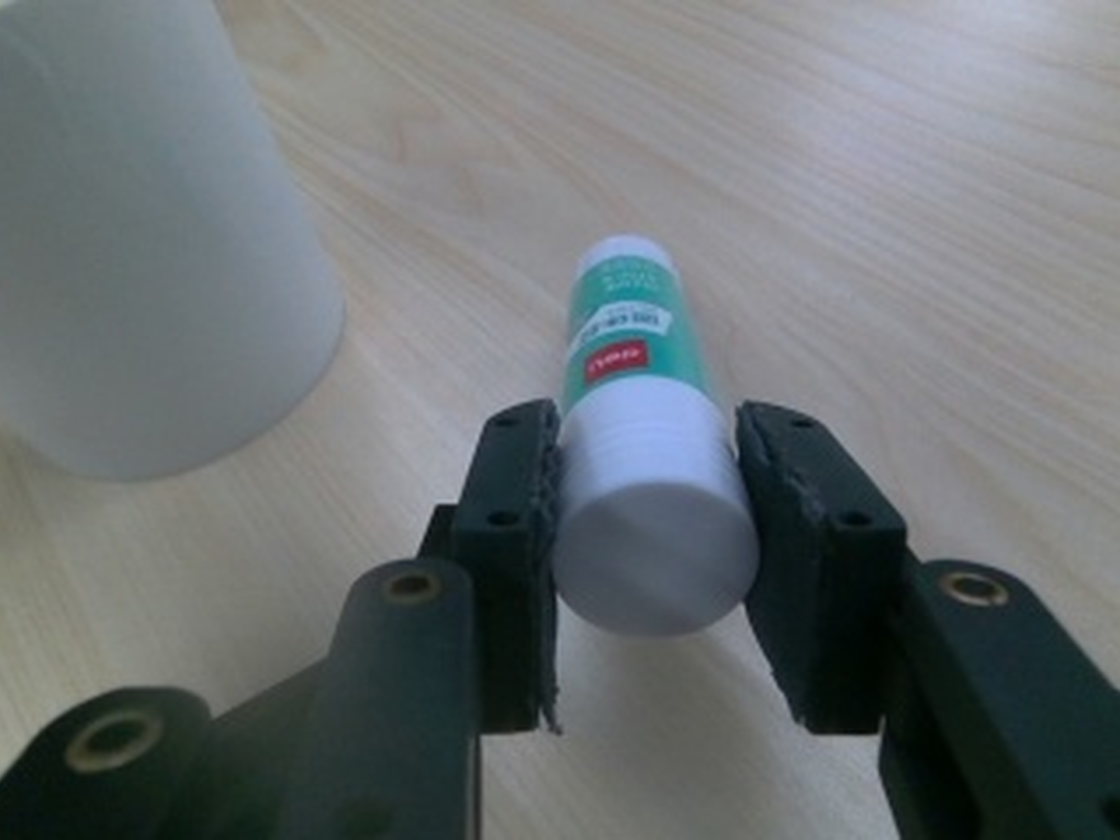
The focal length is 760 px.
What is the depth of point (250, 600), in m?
0.151
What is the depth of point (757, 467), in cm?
9.2
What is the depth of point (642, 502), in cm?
8.8
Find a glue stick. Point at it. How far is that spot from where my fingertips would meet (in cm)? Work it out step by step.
Where the fingertips would meet: at (643, 463), depth ≈ 11.2 cm
Glue stick: at (638, 446), depth ≈ 9.2 cm
Forward = object depth − fingertip depth = 9.2 − 11.2 = -2.0 cm
Right of the fingertips ≈ -0.2 cm
Down from the fingertips ≈ -0.3 cm
Straight-line distance = √(forward² + right² + down²) = √((-2.0)² + (-0.2)² + (-0.3)²) = 2.0 cm
